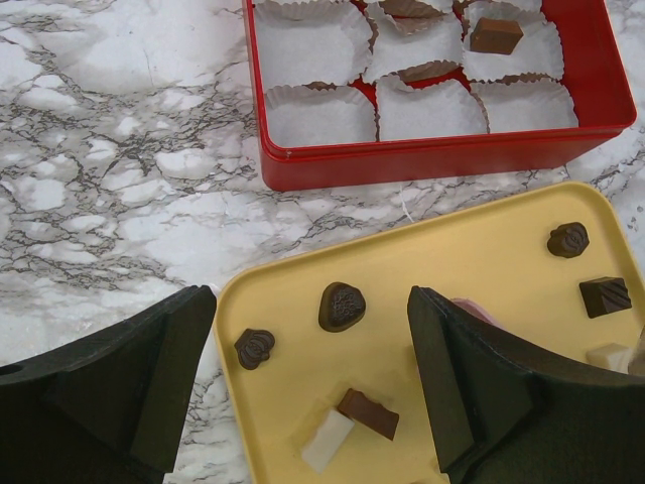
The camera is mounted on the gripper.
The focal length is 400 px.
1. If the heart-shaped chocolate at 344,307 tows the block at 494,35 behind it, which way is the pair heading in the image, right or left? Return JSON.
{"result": "left"}
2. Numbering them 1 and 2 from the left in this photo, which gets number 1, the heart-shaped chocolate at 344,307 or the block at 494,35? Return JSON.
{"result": "the heart-shaped chocolate"}
